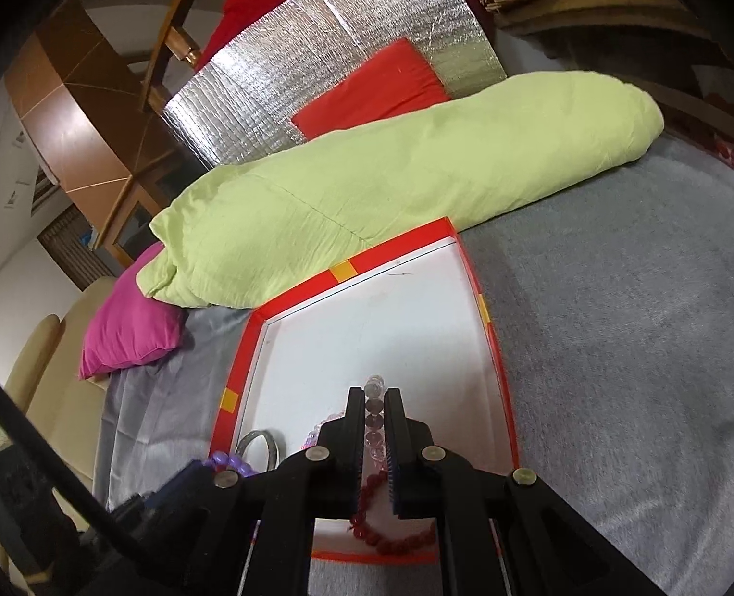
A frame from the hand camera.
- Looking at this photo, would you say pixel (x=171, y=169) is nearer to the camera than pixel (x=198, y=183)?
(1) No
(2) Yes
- (1)
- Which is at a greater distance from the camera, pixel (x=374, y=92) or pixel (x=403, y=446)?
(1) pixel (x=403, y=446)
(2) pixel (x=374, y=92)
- (2)
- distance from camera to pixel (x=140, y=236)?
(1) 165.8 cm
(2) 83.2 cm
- (2)
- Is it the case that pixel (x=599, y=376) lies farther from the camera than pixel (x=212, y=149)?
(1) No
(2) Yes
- (1)
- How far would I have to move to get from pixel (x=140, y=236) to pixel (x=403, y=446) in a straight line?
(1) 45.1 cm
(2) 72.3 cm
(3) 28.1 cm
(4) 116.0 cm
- (4)
